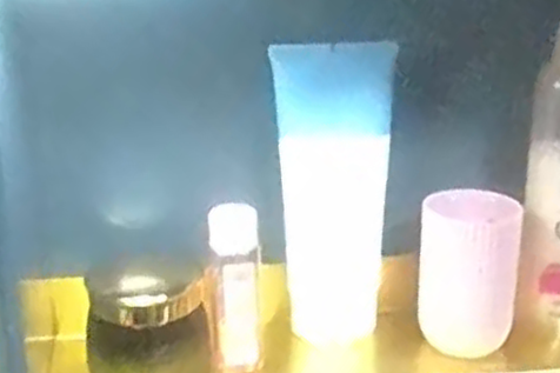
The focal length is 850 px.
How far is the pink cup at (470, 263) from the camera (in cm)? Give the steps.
Edges: (473, 189), (464, 358)
Physical size: about 10.8 cm
Apparent size = sqrt((473 - 464)^2 + (358 - 189)^2) = 169 px
Distance from the camera = focal length * physical size / apparent size = 850 * 10.8 / 169 = 54.3 cm
